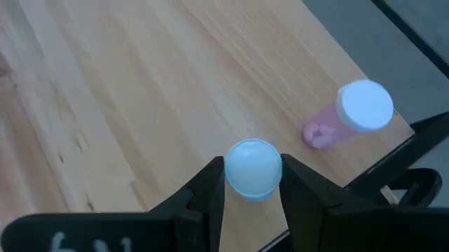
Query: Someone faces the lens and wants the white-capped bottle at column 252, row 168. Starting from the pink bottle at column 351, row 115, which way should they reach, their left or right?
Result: Right
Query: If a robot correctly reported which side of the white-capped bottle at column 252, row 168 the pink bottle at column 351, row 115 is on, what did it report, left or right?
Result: Right
